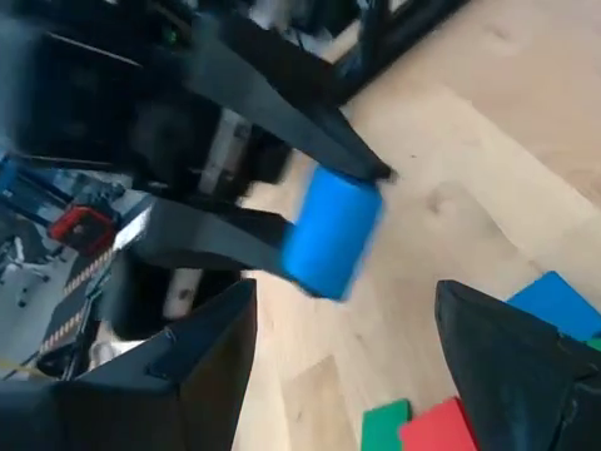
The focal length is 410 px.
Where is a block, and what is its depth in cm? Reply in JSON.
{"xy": [331, 232], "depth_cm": 10.5}
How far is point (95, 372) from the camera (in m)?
0.060
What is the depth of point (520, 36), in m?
0.345
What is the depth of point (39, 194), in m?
3.830
